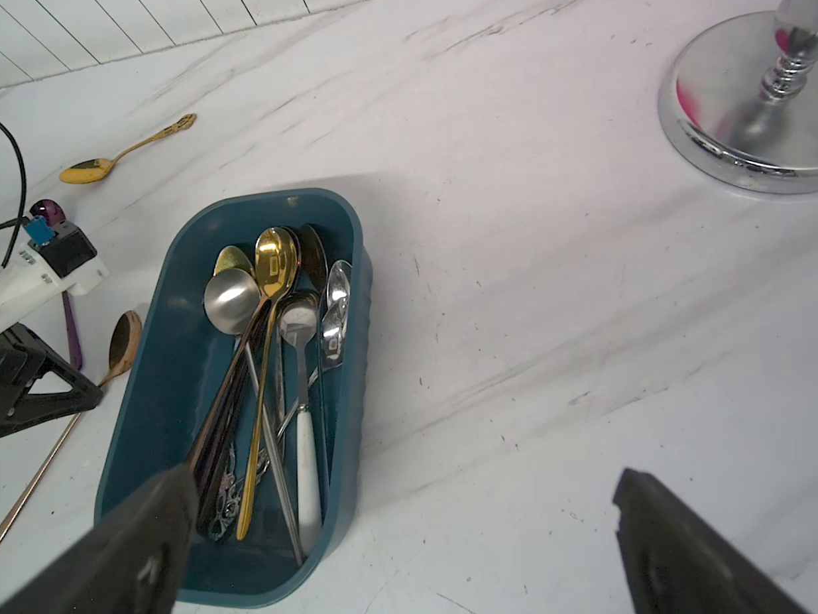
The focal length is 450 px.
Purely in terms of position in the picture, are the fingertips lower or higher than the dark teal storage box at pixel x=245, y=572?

Higher

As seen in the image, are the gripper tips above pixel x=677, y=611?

Yes

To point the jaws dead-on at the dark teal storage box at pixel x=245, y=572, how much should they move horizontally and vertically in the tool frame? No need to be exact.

4 inches left, 8 inches down

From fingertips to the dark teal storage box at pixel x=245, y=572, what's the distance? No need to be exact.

Roughly 10 inches

